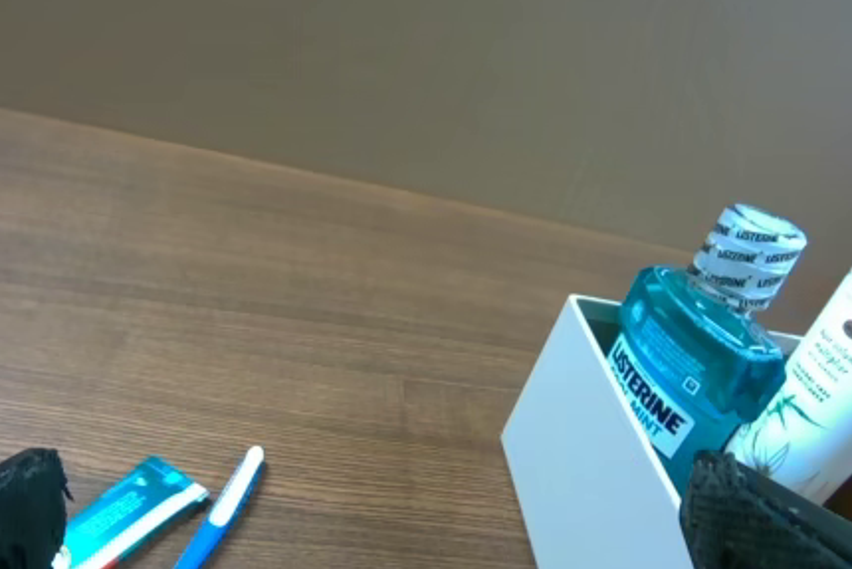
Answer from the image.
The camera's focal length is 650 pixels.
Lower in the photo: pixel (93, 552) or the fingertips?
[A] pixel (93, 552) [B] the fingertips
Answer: [A] pixel (93, 552)
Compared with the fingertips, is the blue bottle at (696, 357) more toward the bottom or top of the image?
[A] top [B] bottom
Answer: [A] top
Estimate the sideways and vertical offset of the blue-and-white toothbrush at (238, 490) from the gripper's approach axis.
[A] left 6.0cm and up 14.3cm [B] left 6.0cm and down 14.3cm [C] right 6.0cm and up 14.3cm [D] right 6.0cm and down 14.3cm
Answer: [B] left 6.0cm and down 14.3cm
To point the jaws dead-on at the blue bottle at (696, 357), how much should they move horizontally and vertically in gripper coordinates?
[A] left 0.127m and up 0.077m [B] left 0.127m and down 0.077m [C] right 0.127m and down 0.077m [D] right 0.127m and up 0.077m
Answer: [C] right 0.127m and down 0.077m
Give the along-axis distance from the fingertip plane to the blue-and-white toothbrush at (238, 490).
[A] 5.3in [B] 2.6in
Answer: [A] 5.3in
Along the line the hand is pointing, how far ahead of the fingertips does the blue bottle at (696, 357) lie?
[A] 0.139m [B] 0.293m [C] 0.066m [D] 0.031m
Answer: [A] 0.139m
